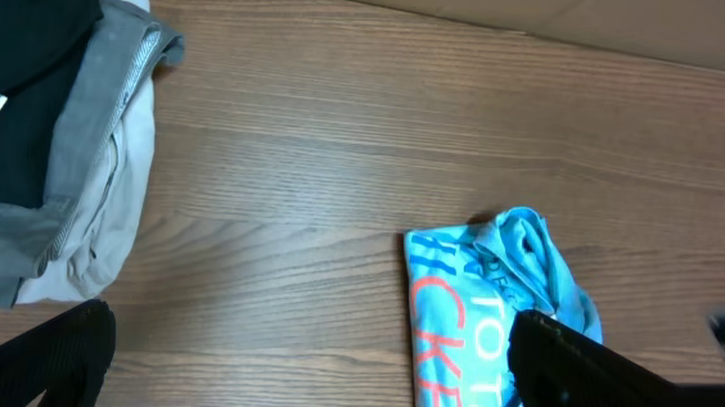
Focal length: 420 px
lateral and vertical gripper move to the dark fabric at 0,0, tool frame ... left by 7.6 in, up by 2.3 in
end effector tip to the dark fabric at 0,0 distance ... 11.3 in
